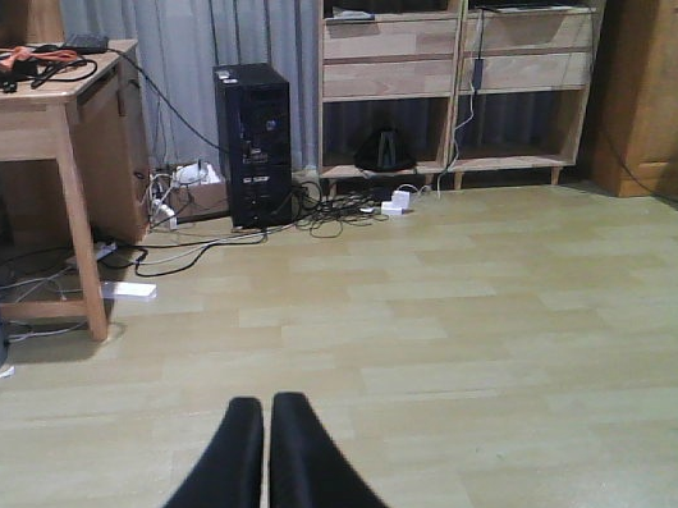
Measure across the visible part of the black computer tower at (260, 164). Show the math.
Physical size: about 69.2 cm
Endpoints: (246, 64), (269, 225)
Size in pixels = sqrt((269 - 246)^2 + (225 - 64)^2) = 163 px
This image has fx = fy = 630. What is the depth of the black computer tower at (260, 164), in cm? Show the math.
Distance from the camera = focal length * physical size / size in pixels = 630 * 69.2 / 163 = 267.5 cm
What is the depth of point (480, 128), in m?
3.19
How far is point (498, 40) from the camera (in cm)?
264.9
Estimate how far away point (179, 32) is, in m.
2.98
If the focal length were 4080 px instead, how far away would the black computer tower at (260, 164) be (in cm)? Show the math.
Distance from the camera = focal length * physical size / size in pixels = 4080 * 69.2 / 163 = 1732.1 cm
